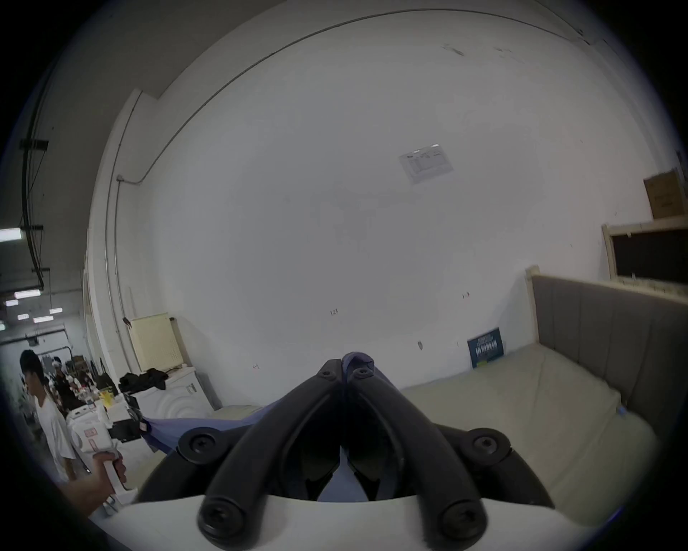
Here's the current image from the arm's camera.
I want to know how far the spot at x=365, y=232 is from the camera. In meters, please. 0.904 m.
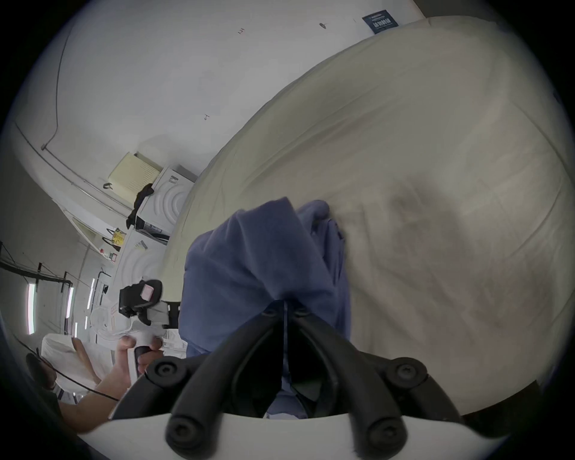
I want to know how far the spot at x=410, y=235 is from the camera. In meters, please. 0.093 m.
